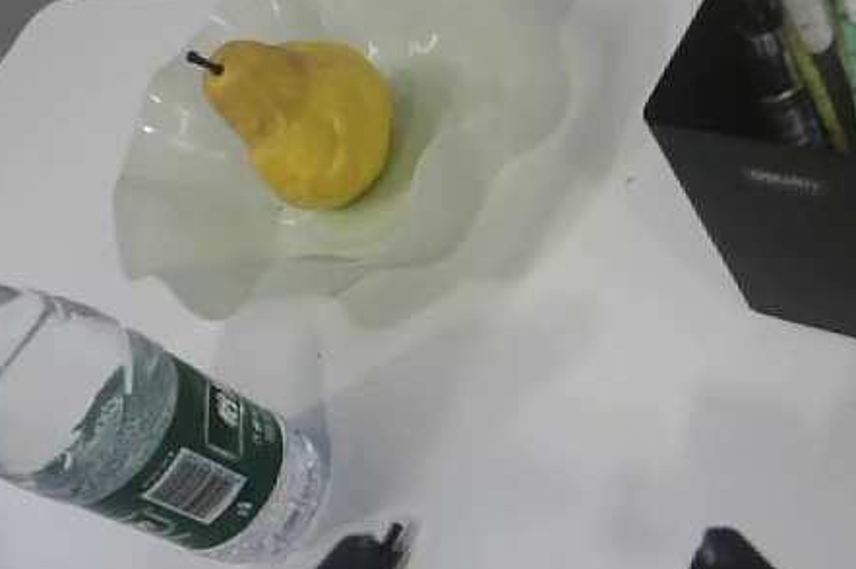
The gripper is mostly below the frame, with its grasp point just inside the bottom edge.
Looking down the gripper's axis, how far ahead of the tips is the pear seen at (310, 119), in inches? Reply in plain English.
The pear seen at (310, 119) lies ahead of the gripper tips, along the gripper axis, by 12.4 inches.
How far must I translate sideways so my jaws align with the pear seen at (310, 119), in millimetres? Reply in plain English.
To line the gripper up with the pear seen at (310, 119), it needs to move 87 millimetres left.
